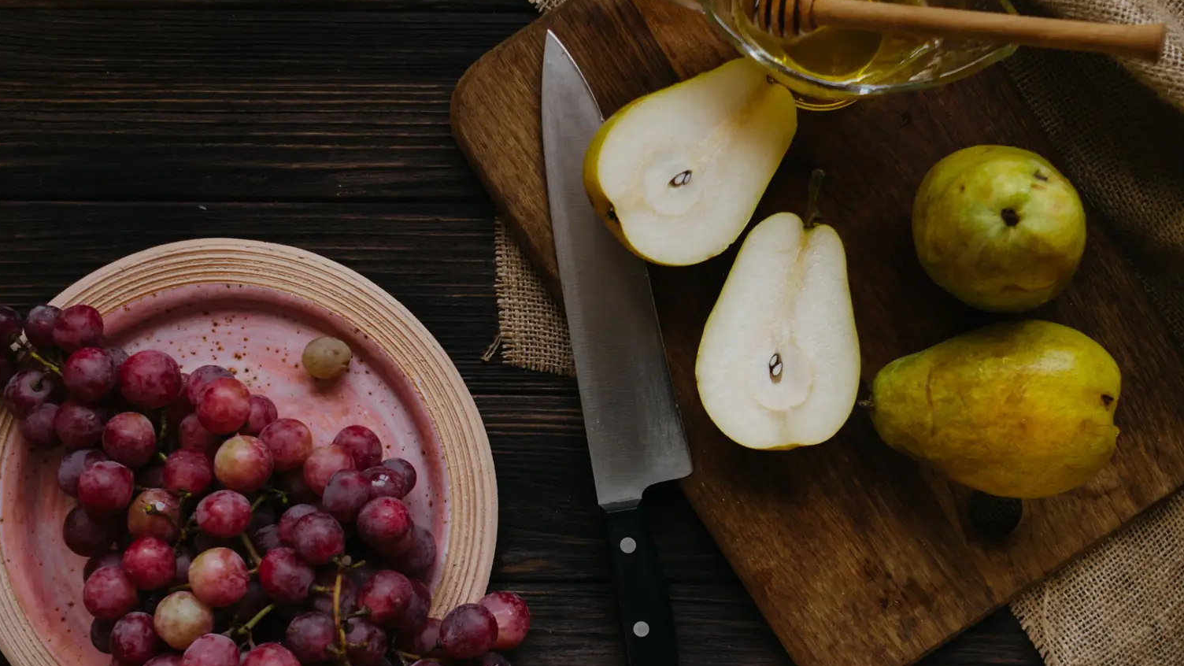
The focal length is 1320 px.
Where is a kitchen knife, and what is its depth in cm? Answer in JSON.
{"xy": [615, 401], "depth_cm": 56.1}
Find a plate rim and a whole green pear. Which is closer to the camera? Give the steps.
Plate rim: at (264, 275), depth ≈ 56.8 cm
Whole green pear: at (1004, 409), depth ≈ 49.8 cm
Comparison: 49.8 < 56.8
Answer: whole green pear
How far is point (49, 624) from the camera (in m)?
0.566
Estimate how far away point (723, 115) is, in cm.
52.9
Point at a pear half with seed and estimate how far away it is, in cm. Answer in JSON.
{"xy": [782, 339], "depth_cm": 53.4}
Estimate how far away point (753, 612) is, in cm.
58.1
